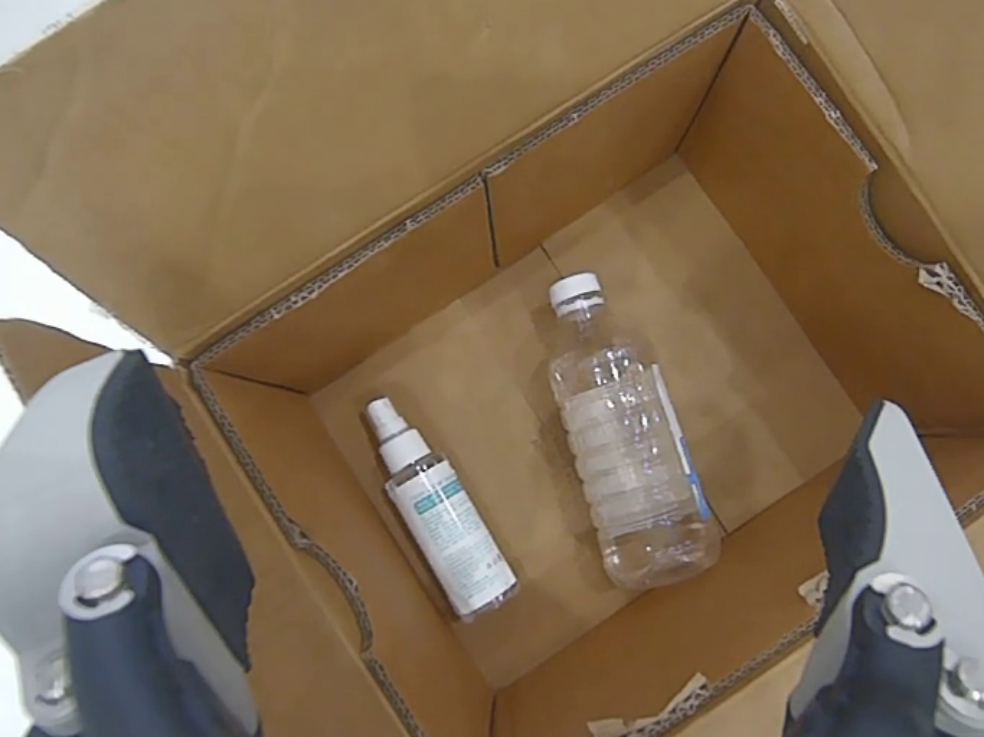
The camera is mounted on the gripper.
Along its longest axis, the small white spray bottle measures 5.4 inches.
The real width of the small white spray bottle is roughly 1.5 inches.
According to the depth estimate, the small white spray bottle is 15.4 inches from the camera.
